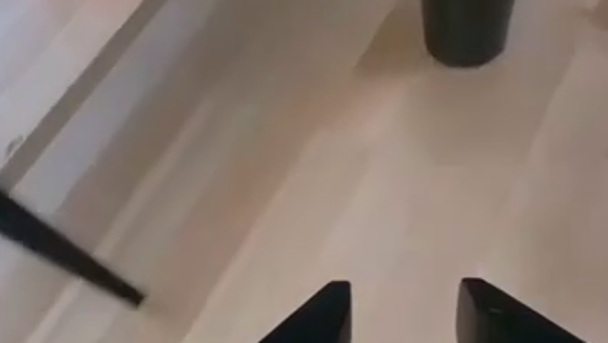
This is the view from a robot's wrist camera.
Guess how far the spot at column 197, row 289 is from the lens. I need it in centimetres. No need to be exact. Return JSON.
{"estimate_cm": 37}
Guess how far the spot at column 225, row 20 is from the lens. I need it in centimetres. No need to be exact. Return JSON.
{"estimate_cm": 49}
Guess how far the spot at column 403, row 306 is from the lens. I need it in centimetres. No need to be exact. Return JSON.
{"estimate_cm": 34}
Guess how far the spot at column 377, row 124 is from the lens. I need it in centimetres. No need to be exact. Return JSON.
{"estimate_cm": 41}
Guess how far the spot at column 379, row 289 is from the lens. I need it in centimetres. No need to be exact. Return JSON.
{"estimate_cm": 35}
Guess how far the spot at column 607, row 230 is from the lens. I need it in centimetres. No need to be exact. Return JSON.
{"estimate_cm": 33}
